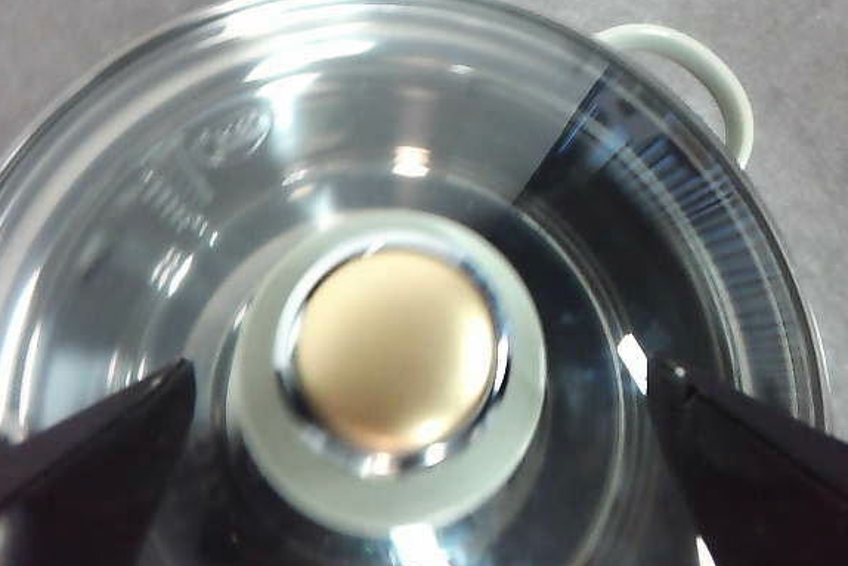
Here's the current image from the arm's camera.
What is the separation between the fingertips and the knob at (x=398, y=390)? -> It's 0.9 cm.
